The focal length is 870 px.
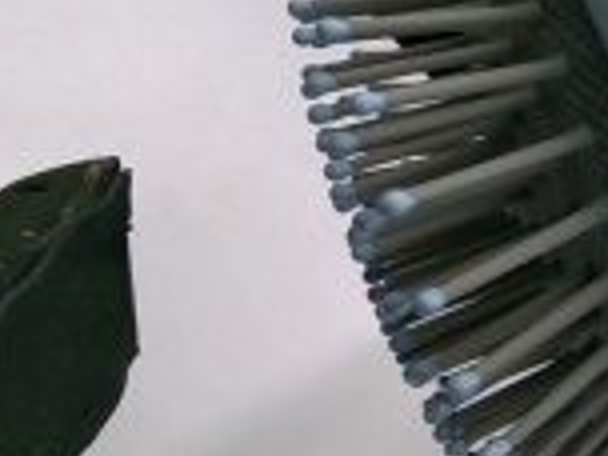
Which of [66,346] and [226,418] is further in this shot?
[226,418]

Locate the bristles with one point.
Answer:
[466,270]

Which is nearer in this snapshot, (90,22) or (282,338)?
(282,338)

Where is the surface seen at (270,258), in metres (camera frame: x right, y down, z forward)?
(-0.014, 0.013, 0.389)

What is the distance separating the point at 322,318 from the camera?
1.251 feet

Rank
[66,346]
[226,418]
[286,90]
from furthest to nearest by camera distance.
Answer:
1. [286,90]
2. [226,418]
3. [66,346]

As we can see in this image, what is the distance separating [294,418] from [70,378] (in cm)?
25.7

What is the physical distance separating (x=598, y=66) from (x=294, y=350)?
28.7cm

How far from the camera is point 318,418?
34.6cm

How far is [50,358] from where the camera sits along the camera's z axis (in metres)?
0.087

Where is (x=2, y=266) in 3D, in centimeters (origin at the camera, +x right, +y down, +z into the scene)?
(-2.7, 0.3, 8.2)

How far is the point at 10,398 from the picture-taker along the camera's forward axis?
0.265 ft

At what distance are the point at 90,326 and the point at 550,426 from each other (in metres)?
0.050

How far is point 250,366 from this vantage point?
0.347 metres

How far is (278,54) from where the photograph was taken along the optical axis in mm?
493

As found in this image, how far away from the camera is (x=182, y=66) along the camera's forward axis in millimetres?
446

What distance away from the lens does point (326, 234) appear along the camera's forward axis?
416mm

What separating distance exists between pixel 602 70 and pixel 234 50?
15.99 inches
